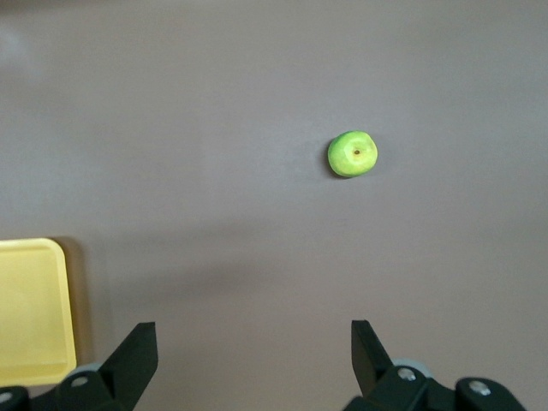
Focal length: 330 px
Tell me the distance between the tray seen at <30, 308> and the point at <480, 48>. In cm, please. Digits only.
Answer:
96.0
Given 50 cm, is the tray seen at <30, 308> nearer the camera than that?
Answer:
No
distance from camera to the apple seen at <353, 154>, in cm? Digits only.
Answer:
55.1
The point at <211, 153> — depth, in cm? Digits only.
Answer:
60.4
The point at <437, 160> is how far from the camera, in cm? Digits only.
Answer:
62.1
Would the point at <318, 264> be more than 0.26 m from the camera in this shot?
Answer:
Yes
